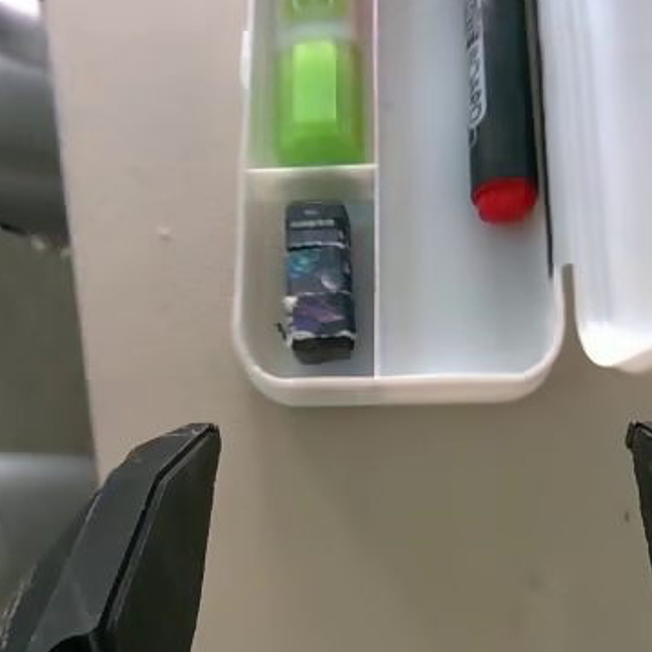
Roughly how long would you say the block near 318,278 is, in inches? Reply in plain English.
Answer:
The longest visible dimension of the block near 318,278 is 1.7 inches.
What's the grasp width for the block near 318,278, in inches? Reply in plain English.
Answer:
The breadth of the block near 318,278 is about 0.7 inches.
